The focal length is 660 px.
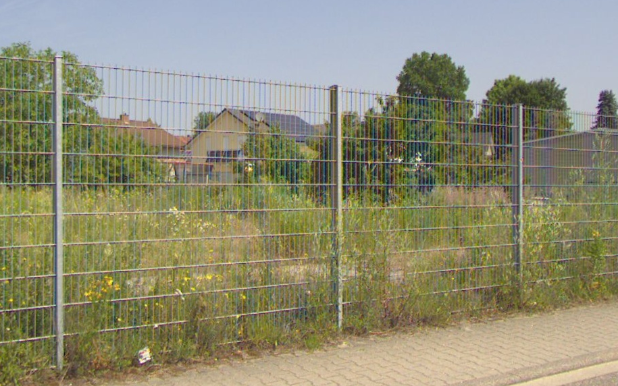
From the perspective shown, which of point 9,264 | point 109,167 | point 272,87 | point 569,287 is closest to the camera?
point 9,264

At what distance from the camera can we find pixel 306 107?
5.68 metres

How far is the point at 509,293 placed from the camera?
7358 millimetres

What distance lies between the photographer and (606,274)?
8.57 m

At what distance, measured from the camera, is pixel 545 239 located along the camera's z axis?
788 cm

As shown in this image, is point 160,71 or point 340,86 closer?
point 160,71

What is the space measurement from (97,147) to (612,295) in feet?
67.0

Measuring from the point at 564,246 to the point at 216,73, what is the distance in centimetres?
560

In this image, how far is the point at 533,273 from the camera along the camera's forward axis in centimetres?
851

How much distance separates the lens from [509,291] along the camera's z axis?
733 centimetres

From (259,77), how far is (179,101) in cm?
72

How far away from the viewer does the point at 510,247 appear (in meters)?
7.46

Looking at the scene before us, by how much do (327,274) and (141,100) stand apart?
2178 mm

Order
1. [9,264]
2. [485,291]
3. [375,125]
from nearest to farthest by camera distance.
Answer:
[9,264] < [485,291] < [375,125]

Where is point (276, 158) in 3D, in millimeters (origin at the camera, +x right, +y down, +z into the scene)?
(-1012, -996, 19733)

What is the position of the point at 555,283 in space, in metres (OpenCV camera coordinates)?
(2.68, 0.96, 7.84)

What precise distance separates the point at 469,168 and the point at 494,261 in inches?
351

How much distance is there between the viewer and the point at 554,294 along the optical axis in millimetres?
7637

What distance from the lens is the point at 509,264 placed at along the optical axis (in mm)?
7373

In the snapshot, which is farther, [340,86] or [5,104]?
[5,104]

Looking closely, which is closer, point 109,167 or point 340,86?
point 340,86

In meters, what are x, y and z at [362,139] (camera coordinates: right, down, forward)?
(1.41, -1.44, 18.69)

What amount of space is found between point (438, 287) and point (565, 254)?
234 centimetres
